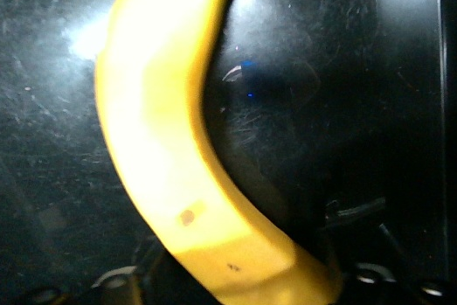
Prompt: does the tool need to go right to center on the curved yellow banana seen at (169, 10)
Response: No.

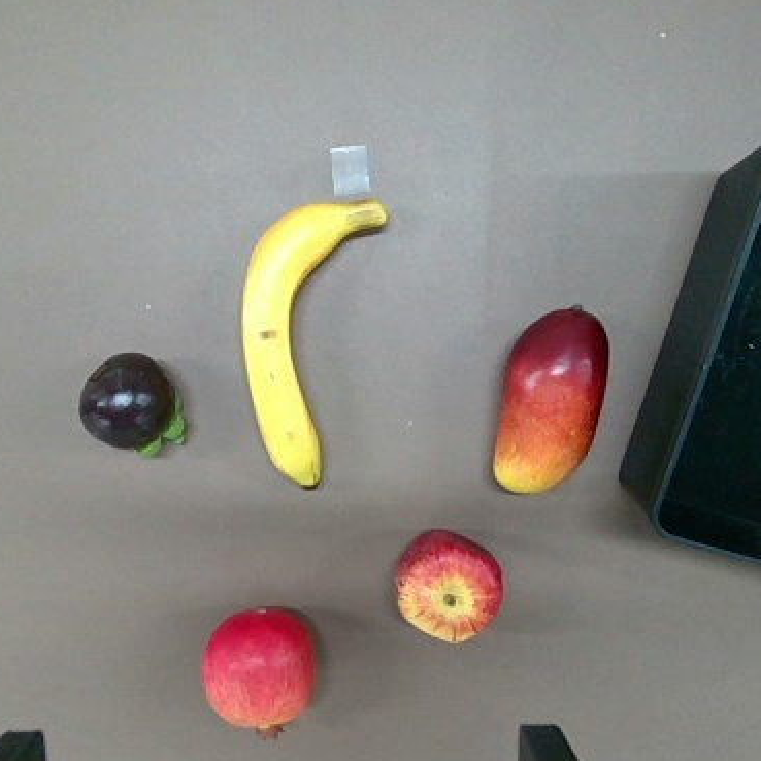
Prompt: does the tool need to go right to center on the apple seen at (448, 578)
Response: Yes.

